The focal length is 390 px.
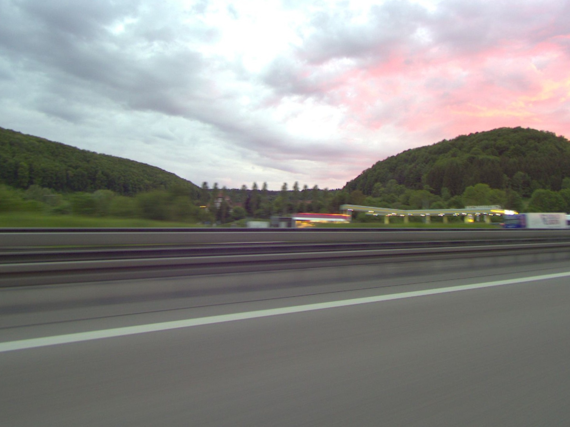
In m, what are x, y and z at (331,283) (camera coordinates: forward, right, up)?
(8.65, 1.01, -1.48)

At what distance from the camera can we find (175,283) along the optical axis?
25.4ft

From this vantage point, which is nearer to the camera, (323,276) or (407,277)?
(323,276)

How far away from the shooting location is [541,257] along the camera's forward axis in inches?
628

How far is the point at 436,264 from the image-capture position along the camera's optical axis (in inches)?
497

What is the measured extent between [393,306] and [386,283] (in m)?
2.26

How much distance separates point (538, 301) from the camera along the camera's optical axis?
772 centimetres

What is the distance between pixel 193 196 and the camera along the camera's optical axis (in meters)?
66.6

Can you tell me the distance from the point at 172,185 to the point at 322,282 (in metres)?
60.4

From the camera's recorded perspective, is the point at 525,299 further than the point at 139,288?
Yes

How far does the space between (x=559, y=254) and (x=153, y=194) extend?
60.0m

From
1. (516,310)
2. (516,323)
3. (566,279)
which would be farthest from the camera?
(566,279)

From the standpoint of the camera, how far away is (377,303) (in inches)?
271

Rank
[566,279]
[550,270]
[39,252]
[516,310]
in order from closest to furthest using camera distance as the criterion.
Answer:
1. [516,310]
2. [39,252]
3. [566,279]
4. [550,270]

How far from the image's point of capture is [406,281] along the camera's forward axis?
9.41m

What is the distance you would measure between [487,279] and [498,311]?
3.73 m

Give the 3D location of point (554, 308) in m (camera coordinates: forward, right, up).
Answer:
(7.08, 4.62, -1.58)

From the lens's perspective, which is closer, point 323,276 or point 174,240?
point 174,240

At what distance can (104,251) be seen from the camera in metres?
8.03

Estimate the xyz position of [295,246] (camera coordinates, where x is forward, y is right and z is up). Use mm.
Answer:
(11040, 269, -891)

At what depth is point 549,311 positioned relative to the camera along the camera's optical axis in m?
6.81

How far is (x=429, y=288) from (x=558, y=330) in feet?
9.61

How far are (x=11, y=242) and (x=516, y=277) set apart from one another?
36.8ft
